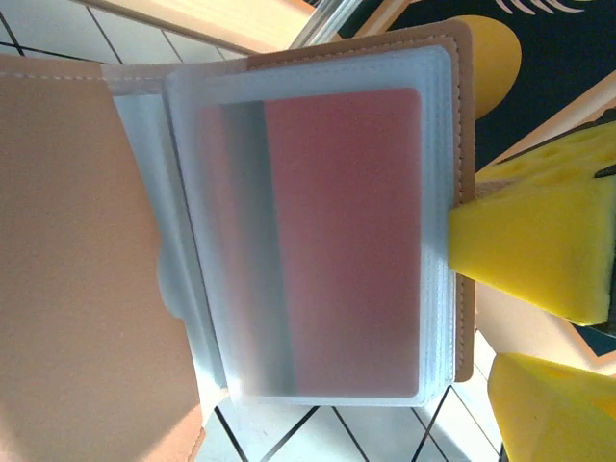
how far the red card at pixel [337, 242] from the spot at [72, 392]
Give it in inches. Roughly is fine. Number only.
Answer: 3
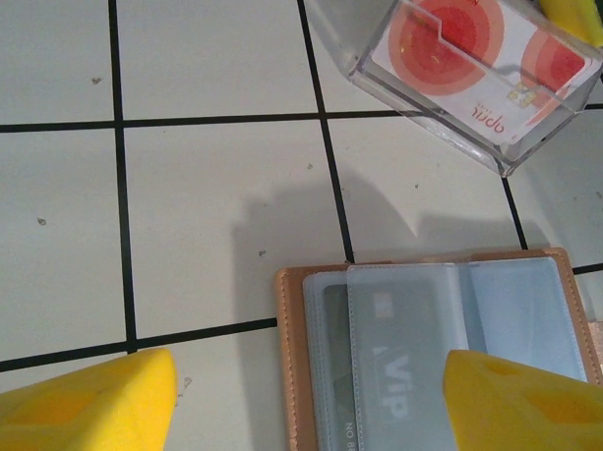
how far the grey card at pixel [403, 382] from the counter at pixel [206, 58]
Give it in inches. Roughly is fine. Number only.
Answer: 7
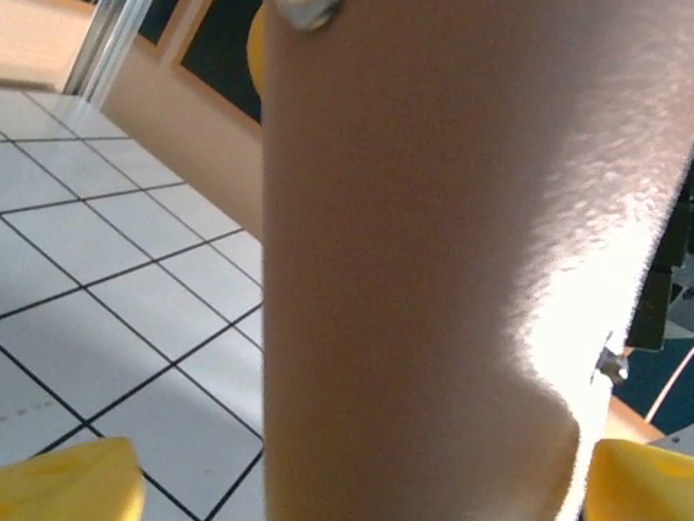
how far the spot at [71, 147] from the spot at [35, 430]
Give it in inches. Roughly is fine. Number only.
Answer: 16
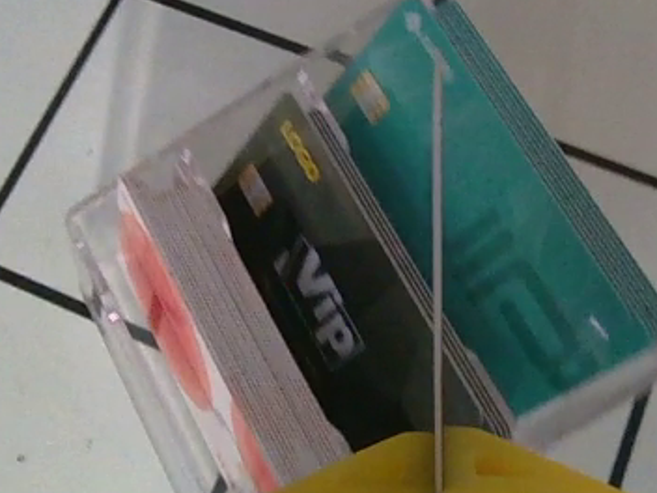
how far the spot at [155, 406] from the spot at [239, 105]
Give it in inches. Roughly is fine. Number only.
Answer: 4
